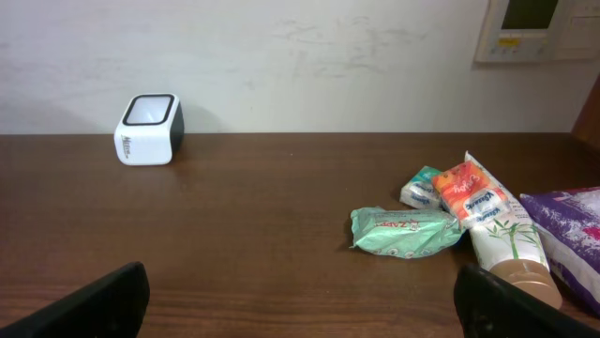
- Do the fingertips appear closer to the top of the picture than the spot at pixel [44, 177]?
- No.
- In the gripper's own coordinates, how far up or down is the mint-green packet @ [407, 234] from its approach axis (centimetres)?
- It's 12.2 centimetres down in the gripper's frame.
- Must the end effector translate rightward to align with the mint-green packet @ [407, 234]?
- yes
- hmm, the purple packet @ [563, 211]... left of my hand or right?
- Right, judging by the image.
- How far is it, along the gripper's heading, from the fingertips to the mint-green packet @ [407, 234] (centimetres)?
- That'd be 18.7 centimetres.
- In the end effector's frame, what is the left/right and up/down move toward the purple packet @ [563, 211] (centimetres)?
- Shift 26.9 centimetres right and 9.6 centimetres down.
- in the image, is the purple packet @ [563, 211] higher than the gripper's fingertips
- Yes.
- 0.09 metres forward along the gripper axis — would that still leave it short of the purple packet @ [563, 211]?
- yes
